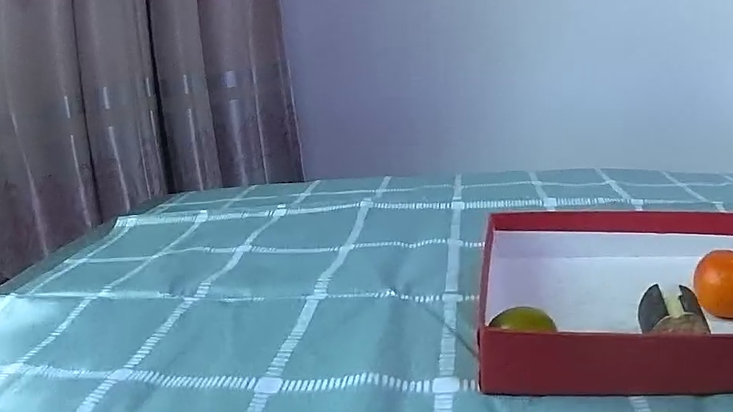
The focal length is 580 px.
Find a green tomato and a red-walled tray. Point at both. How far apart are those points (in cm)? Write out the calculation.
Green tomato: at (523, 318), depth ≈ 26.2 cm
Red-walled tray: at (578, 265), depth ≈ 39.1 cm
Difference across the image ≈ 7.8 cm
Depth difference = 39.1 - 26.2 = 12.9 cm
Distance = √(difference across the image² + depth difference²) = √(7.8² + 12.9²) = 15.1 cm
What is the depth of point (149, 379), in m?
0.295
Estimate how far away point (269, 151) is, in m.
1.376
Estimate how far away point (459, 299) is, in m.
0.362
